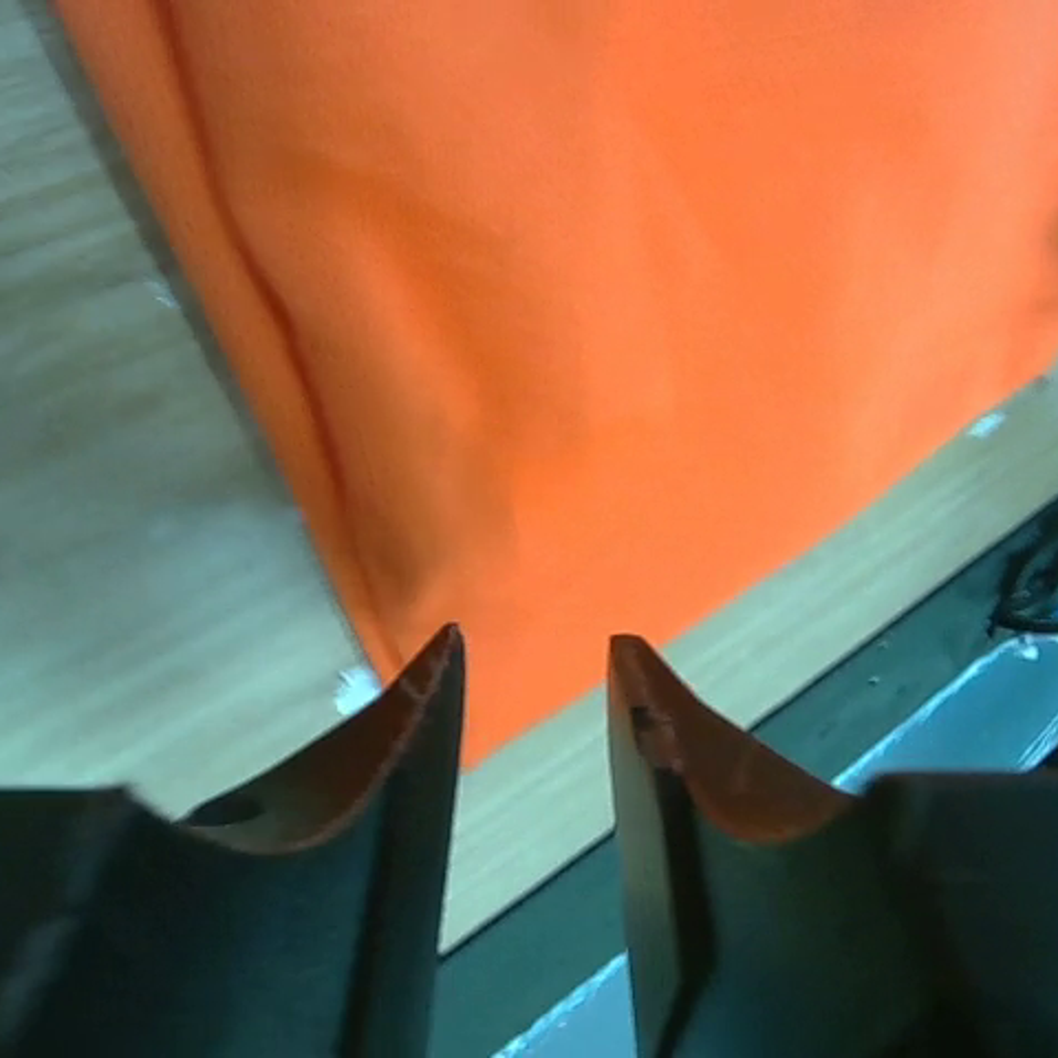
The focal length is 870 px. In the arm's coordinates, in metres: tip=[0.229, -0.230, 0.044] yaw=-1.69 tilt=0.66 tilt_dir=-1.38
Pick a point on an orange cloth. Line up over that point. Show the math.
Orange cloth: at (594, 296)
Going straight down, the gripper lands at: (467, 567)
Gap right in the image: about 0.029 m
Gap up in the image: about 0.048 m
Image right, in the arm's axes = (cos(yaw), sin(yaw)) = (cos(-1.69), sin(-1.69)) = (-0.119, -0.993)
Image up, in the arm's axes = (-sin(yaw), cos(yaw)) = (0.993, -0.119)
Move = gap right * image right + gap up * image up = 0.029 * (-0.119, -0.993) + 0.048 * (0.993, -0.119) = (0.044, -0.035) m
New position = tip + move = (0.229, -0.230) + (0.044, -0.035) = (0.273, -0.265) m
Distance to move = sqrt(0.044^2 + (-0.035)^2) = 0.056 m
Lined up before the move (within 0.02 m)? 0.056 >= 0.02, so no
